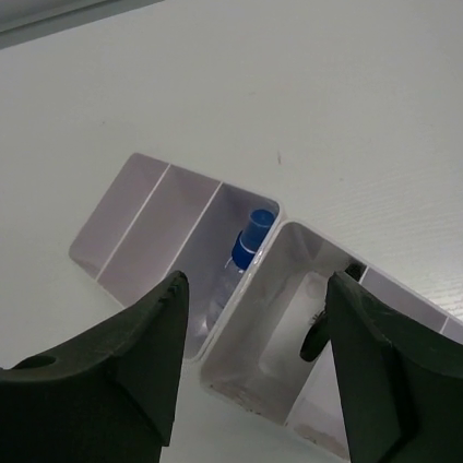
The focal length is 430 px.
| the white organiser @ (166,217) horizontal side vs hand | left |
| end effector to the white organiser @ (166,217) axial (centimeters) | 12.7 |
